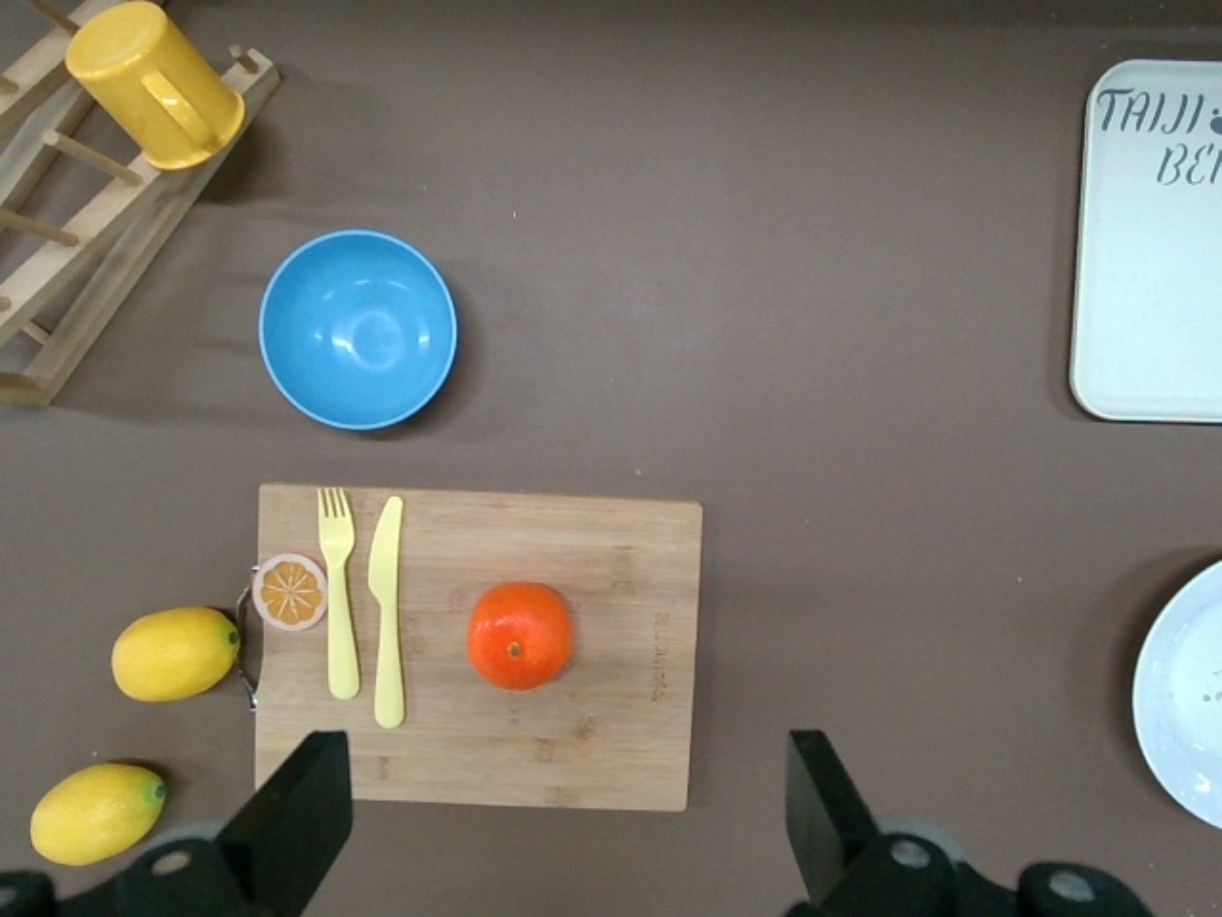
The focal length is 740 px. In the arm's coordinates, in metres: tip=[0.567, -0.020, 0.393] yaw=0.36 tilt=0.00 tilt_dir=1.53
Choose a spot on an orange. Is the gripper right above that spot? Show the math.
Orange: pixel (520, 633)
Spot straight below the gripper: (603, 506)
Error right in the image ≈ -0.057 m
Error up in the image ≈ -0.077 m
Image right, in the arm's axes = (cos(yaw), sin(yaw)) = (cos(0.36), sin(0.36)) = (0.936, 0.352)
Image up, in the arm's axes = (-sin(yaw), cos(yaw)) = (-0.352, 0.936)
Move = error right × image right + error up × image up = -0.057 × (0.936, 0.352) + (-0.077) × (-0.352, 0.936) = (-0.026, -0.092) m
Target = tip + move = (0.567, -0.020) + (-0.026, -0.092) = (0.541, -0.112) m
Length of the move = √((-0.026)² + (-0.092)²) = 0.096 m
Lined up (within 0.02 m)? 0.096 ≥ 0.02, so no
